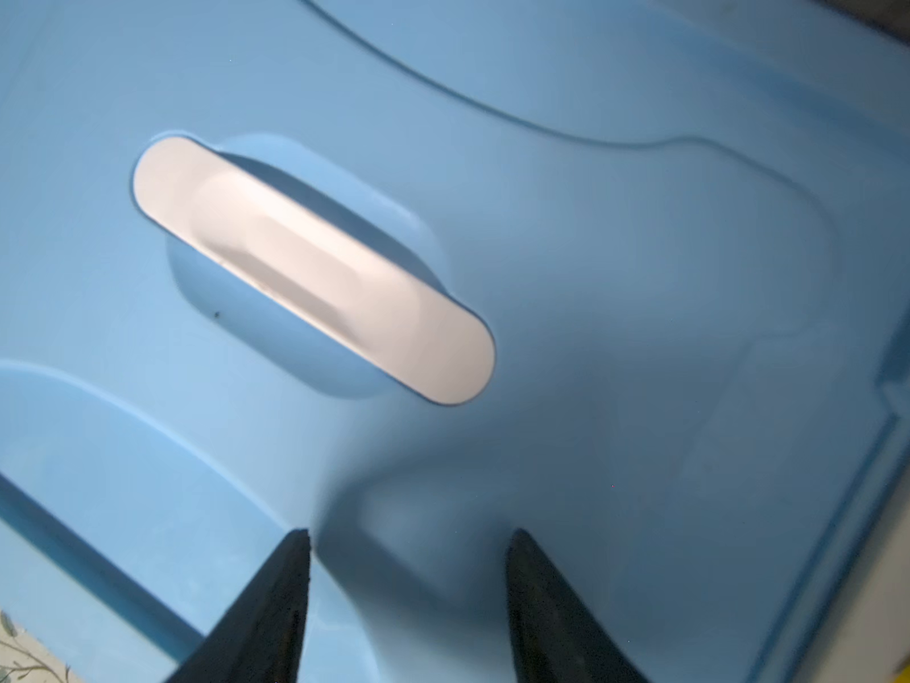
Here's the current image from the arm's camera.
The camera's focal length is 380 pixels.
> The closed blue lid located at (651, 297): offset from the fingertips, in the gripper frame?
right by 6.3 cm, then up by 5.1 cm, then forward by 2.8 cm
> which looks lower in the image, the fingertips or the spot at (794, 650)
the spot at (794, 650)
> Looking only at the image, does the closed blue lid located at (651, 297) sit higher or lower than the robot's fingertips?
higher
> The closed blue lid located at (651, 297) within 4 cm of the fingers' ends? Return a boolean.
false
